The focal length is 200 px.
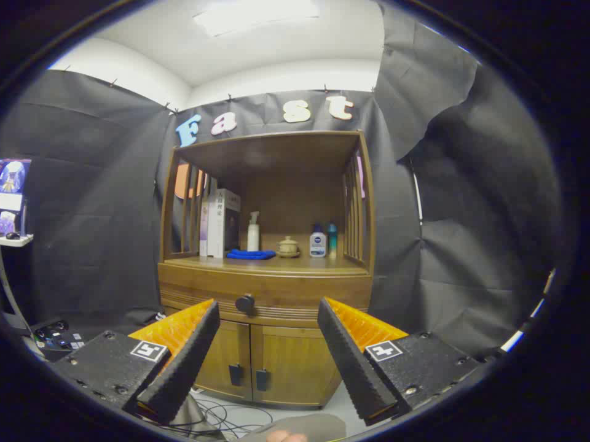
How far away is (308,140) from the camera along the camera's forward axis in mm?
511

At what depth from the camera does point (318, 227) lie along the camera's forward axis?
0.754 metres

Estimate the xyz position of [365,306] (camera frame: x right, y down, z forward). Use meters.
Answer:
(0.166, 0.217, 0.388)

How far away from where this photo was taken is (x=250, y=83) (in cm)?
136.8

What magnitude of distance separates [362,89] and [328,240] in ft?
4.673

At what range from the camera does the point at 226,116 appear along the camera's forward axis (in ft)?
4.098

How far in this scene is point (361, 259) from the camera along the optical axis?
50.7 cm

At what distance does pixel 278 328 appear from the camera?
39.9cm

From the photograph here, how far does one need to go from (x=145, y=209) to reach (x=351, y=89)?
6.128 ft

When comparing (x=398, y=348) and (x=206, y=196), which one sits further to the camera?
(x=206, y=196)

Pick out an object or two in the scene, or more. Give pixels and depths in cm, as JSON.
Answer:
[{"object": "teal bottle", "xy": [331, 238], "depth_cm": 75.3}, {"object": "cabinet", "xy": [266, 288], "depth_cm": 41.3}]

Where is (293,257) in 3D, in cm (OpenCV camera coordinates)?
(-0.4, 15.5, 72.4)

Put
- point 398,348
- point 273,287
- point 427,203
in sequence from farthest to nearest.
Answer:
point 427,203 → point 273,287 → point 398,348

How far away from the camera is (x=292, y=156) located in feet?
2.021

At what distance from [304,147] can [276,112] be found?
0.915 metres

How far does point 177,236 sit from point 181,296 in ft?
2.904

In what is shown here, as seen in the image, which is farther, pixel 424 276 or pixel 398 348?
pixel 424 276

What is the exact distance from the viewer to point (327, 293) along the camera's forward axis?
0.402 meters
